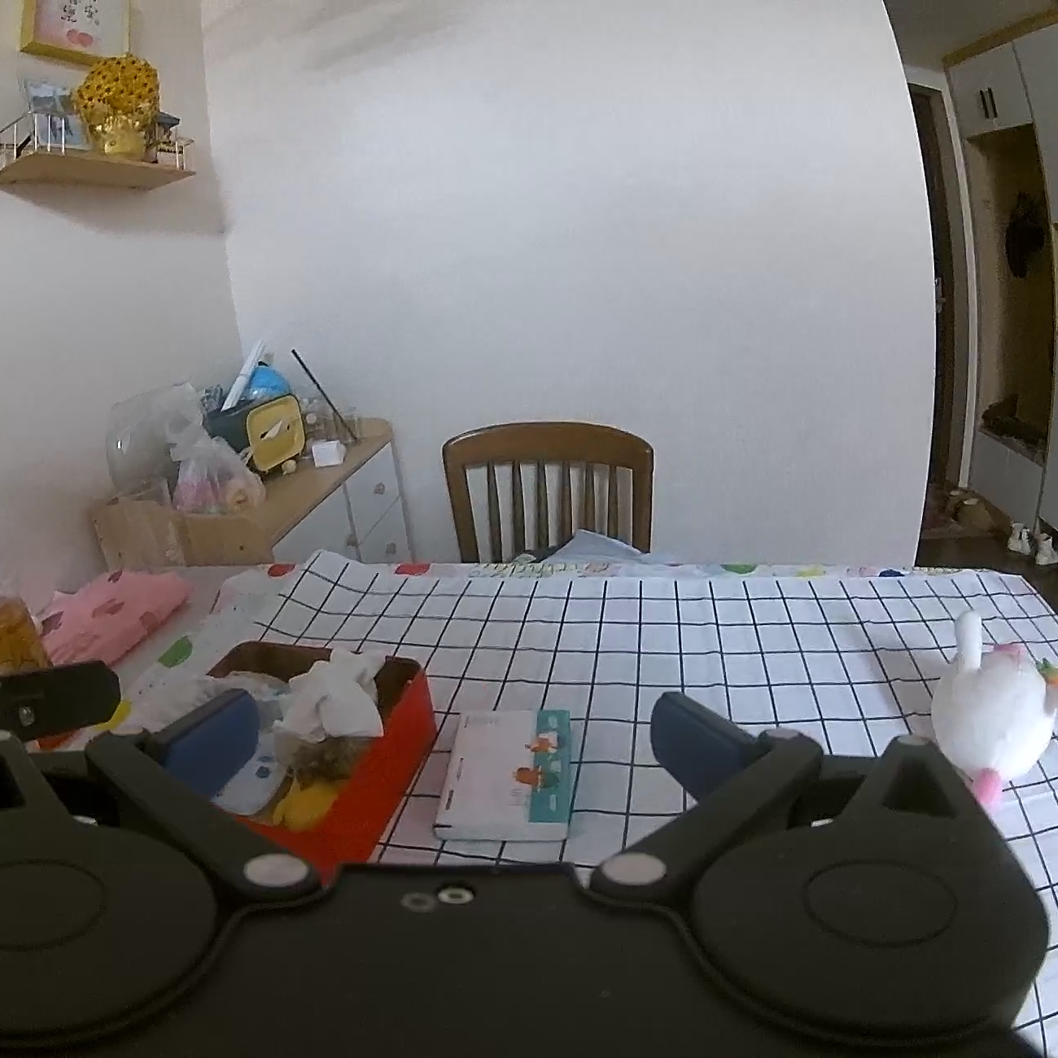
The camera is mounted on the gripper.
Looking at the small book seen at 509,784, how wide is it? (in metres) The small book seen at 509,784: about 0.084 m.
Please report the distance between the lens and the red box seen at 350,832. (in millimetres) It's roughly 343 mm from the lens.
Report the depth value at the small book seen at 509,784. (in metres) Maybe 0.382 m.
